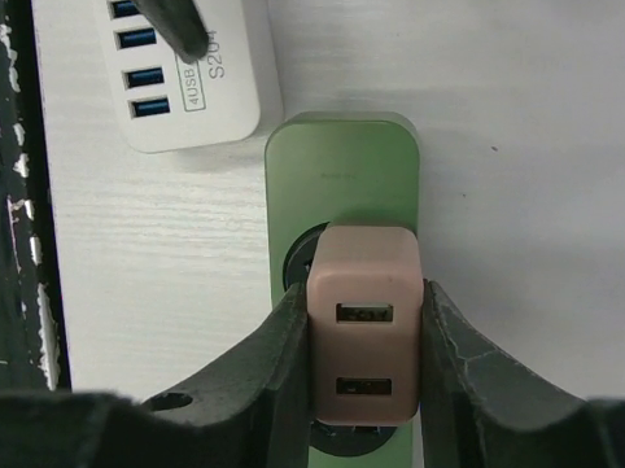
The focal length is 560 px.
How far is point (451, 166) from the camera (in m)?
0.21
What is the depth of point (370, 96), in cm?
20.6
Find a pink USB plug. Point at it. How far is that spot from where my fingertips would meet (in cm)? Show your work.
Where the fingertips would meet: at (365, 291), depth ≈ 15.0 cm
Pink USB plug: at (365, 284), depth ≈ 12.1 cm
Forward = object depth - fingertip depth = 12.1 - 15.0 = -2.9 cm
Right of the fingertips ≈ 0.0 cm
Down from the fingertips ≈ -0.5 cm
Total distance = √(forward² + right² + down²) = √((-2.9)² + 0.0² + (-0.5)²) = 2.9 cm
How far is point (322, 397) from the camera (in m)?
0.13
